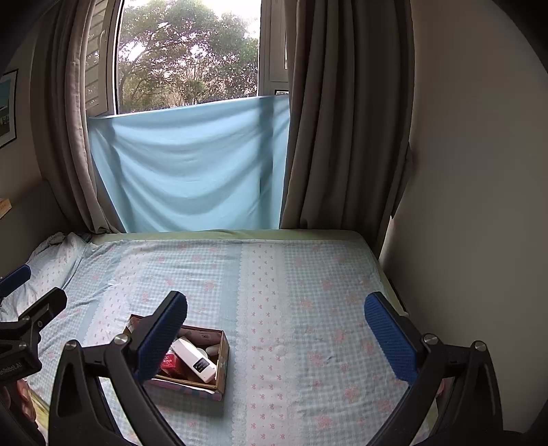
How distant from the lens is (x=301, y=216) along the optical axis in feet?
3.267

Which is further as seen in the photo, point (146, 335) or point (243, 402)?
point (243, 402)

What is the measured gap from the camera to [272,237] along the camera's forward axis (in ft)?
3.132

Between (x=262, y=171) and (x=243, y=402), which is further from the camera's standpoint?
(x=262, y=171)

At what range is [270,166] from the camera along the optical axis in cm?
103.0

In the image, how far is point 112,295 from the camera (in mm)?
644

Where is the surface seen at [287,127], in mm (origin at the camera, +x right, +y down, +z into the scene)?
(71, -511, 925)

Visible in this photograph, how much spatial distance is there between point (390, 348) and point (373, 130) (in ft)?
2.980

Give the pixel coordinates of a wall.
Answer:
(480, 206)

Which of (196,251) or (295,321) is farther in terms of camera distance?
(196,251)

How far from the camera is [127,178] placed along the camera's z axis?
3.303 ft

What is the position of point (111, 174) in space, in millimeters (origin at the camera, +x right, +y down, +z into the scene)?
(-998, -358, 977)

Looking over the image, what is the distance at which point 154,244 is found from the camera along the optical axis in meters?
0.900

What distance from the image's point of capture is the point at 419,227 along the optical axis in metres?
0.735

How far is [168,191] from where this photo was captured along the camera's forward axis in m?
1.085

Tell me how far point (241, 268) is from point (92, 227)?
0.957 meters

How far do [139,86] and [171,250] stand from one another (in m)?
0.949

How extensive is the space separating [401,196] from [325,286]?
0.546 m
